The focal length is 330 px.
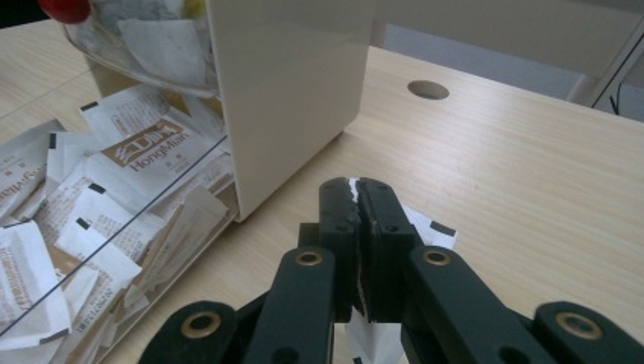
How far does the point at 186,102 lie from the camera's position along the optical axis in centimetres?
20.2

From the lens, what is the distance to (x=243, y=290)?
0.193 metres

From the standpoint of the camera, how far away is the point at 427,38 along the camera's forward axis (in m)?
1.474

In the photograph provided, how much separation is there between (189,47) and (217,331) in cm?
11.6

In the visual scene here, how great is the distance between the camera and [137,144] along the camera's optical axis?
0.187 metres

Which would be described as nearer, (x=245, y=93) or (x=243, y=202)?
(x=245, y=93)

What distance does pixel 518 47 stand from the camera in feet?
3.981

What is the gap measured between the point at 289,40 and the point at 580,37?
1.371m

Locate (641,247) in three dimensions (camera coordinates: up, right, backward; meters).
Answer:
(-0.047, 0.231, -0.236)

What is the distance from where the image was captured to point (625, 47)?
1088mm

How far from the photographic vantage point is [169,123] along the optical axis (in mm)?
204

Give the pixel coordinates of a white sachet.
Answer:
(426,228)

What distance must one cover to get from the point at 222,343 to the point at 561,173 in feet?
1.097

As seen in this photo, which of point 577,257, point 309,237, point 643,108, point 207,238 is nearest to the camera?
point 309,237

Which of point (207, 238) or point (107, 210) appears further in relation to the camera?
point (207, 238)

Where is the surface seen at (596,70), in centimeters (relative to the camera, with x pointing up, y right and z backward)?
(39.8, 97.3, -115.5)

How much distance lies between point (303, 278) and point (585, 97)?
1.662m

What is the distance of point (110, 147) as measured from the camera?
0.602ft
